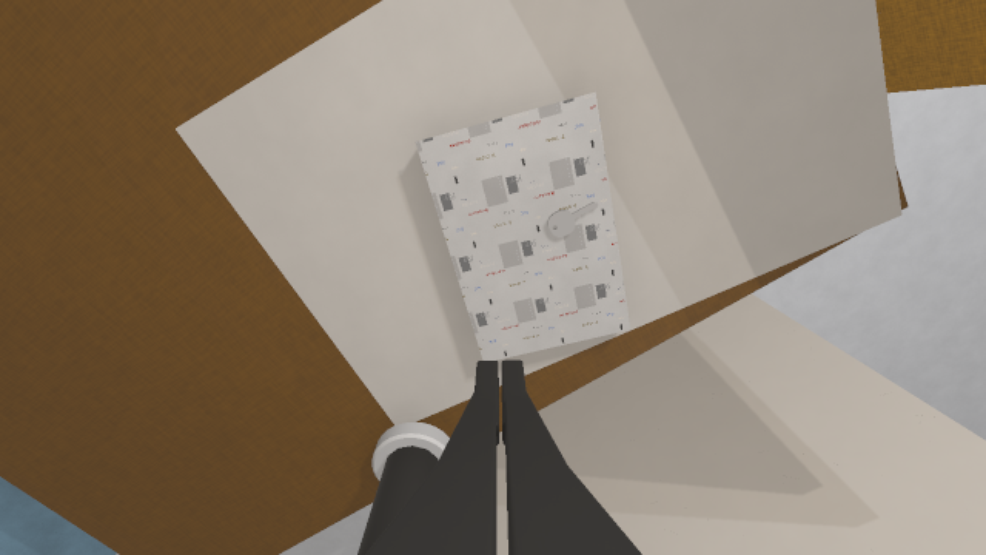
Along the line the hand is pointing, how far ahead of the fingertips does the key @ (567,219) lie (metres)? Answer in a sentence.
The key @ (567,219) is 0.224 m ahead.
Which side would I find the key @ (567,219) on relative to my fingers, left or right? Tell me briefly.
My answer: right.
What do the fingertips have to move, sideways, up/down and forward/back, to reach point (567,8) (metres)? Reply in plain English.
0.052 m to the right, 0.157 m up and 0.242 m forward, relative to the hand.
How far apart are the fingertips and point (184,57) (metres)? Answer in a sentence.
The fingertips are 0.361 m from point (184,57).
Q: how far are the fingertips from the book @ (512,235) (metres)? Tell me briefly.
About 0.227 m from the book @ (512,235).
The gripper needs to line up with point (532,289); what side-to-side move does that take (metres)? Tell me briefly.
Best guess: 0.032 m to the right.
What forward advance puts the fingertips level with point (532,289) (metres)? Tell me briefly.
Around 0.227 m to go.
